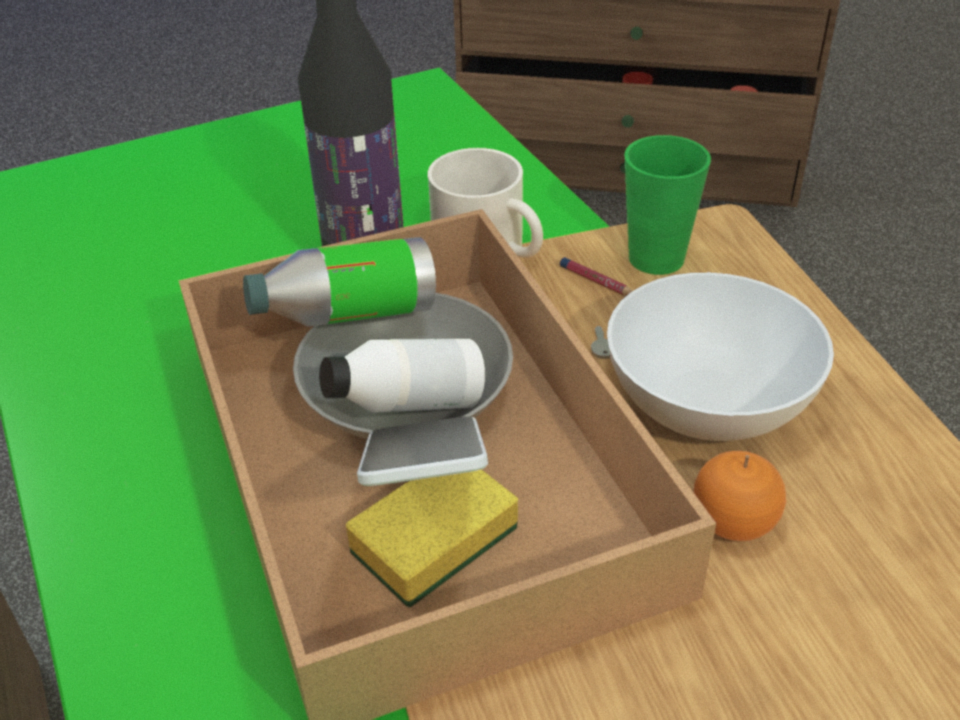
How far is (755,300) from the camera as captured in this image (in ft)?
2.755

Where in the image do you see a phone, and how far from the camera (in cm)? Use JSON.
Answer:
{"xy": [422, 451], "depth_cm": 62.6}

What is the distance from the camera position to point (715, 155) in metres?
2.434

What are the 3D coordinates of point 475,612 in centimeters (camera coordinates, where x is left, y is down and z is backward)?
(0.3, 14.4, -59.6)

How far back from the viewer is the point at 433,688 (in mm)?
628

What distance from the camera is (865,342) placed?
87.4cm

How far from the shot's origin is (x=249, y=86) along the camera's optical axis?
9.949 ft

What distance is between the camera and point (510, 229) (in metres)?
0.943

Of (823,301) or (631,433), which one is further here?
(823,301)

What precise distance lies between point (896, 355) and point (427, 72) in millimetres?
1250

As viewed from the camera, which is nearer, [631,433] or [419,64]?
[631,433]

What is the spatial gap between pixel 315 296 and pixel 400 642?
0.956 feet

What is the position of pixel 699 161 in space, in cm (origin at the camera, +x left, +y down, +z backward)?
(-19.2, -17.3, -91.5)

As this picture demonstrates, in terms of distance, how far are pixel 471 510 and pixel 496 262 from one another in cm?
26.0

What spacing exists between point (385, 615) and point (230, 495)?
0.163m

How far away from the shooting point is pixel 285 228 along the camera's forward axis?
3.365 ft

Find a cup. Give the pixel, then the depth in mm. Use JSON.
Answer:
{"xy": [663, 200], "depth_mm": 890}

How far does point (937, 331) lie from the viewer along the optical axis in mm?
2137
